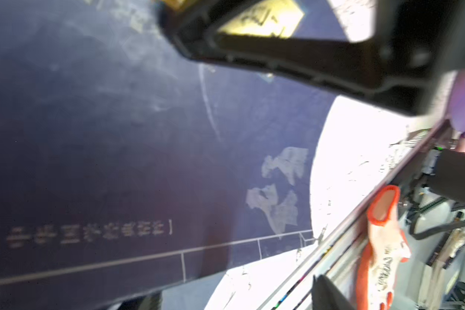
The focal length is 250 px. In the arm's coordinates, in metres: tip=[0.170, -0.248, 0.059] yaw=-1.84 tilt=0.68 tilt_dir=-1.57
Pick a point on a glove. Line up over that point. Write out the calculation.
Glove: pixel (387, 249)
Where the gripper would land: (189, 242)
Offset right in the picture ≈ 0.265 m
Offset up in the picture ≈ -0.128 m
Picture right, in the arm's axes = (cos(yaw), sin(yaw)) = (cos(-1.84), sin(-1.84)) = (-0.266, -0.964)
Picture up, in the arm's axes = (-sin(yaw), cos(yaw)) = (0.964, -0.266)
Move = offset right * picture right + offset up * picture up = 0.265 * (-0.266, -0.964) + (-0.128) * (0.964, -0.266) = (-0.194, -0.221) m
Goal = tip + move = (0.170, -0.248) + (-0.194, -0.221) = (-0.024, -0.469) m
Length of the move = sqrt((-0.194)^2 + (-0.221)^2) = 0.294 m
Lined up before the move (within 0.02 m)? 0.294 >= 0.02, so no
